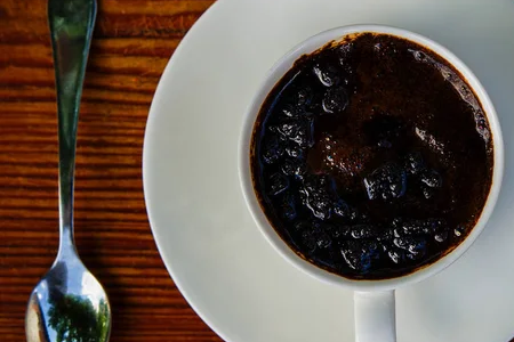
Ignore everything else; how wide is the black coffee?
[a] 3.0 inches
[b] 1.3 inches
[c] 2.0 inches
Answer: a
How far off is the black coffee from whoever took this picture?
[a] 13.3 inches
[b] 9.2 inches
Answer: a
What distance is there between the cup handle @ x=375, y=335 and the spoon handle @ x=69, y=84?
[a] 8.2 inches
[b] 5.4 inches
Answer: b
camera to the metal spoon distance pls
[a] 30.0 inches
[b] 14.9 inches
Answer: b
